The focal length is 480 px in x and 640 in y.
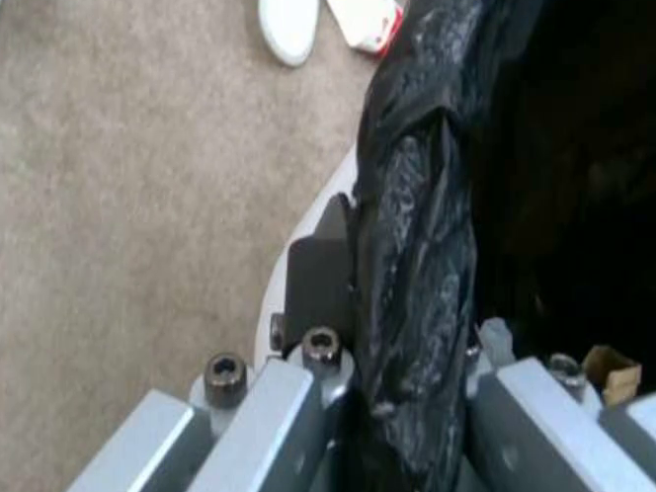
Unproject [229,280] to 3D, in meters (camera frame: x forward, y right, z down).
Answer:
(0.430, -0.088, 0.023)

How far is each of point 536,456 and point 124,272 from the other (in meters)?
0.370

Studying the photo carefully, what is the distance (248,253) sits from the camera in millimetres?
447

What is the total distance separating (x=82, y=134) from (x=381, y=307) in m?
0.399

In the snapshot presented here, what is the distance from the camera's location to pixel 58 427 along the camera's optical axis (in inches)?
13.18

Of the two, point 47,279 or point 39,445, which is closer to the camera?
point 39,445

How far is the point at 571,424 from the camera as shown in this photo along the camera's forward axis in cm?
7.7

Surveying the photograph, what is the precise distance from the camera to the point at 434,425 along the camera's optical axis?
0.088 metres

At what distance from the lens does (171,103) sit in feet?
1.513

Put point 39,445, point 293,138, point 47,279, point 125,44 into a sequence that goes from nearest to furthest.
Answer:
point 39,445 < point 47,279 < point 125,44 < point 293,138

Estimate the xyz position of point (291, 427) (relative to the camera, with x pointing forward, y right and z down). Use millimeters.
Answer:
(80, -6, 22)

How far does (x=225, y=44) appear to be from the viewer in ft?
1.696

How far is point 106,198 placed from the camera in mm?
403

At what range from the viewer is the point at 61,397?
34.1cm

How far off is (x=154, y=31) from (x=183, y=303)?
0.726ft

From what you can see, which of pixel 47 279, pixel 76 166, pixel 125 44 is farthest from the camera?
pixel 125 44

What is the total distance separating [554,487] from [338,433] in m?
0.039

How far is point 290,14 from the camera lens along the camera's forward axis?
0.531 meters

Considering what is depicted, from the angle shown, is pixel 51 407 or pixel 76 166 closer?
pixel 51 407

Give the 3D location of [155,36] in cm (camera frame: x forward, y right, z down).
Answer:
(47.9, -17.5, -16.0)

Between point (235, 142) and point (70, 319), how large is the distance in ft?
0.652

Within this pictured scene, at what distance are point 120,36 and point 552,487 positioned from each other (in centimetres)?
48.7

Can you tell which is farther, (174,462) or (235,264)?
(235,264)
